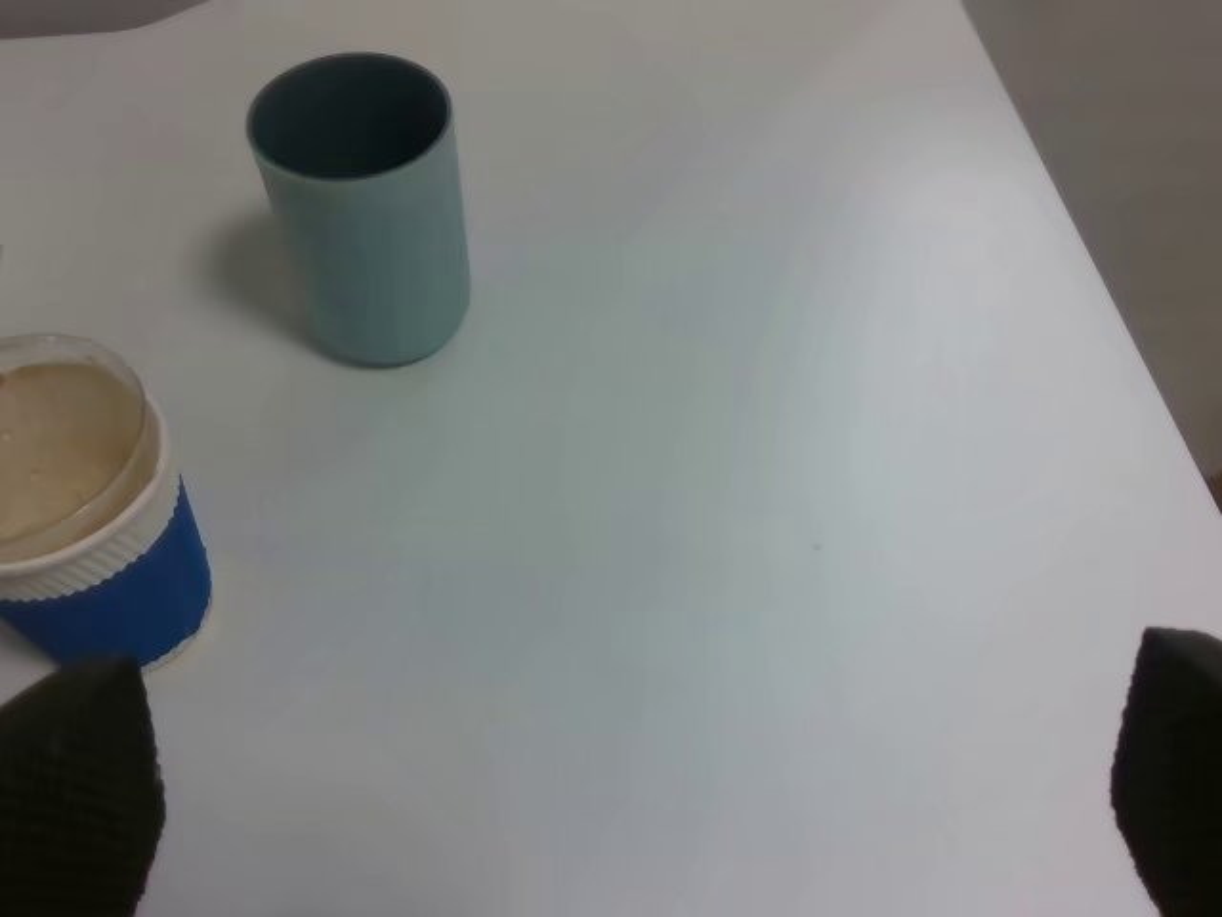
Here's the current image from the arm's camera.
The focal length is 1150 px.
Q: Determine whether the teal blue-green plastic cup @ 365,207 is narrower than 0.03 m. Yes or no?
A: No.
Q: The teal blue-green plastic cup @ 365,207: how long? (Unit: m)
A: 0.113 m.
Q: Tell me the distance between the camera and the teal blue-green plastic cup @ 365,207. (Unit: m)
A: 0.378 m.
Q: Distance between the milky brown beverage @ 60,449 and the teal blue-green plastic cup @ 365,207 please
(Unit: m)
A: 0.121 m.
